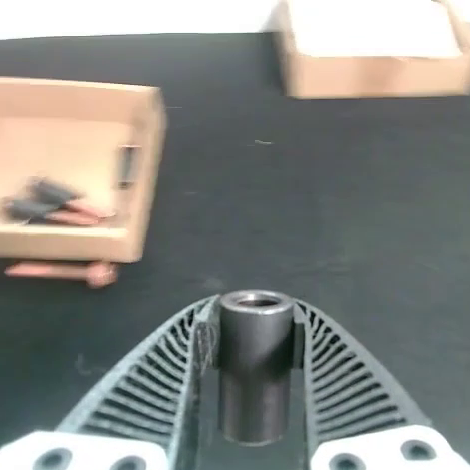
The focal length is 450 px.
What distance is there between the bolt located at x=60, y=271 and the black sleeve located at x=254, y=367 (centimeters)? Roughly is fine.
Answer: About 27 centimeters.
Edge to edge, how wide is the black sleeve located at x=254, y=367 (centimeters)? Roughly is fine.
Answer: I'd say 2 centimeters.
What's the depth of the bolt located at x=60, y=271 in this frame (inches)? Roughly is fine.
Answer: The camera is 13 inches from the bolt located at x=60, y=271.
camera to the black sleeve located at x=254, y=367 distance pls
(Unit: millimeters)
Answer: The depth is 121 millimeters.
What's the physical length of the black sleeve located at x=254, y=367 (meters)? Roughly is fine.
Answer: It's 0.04 meters long.
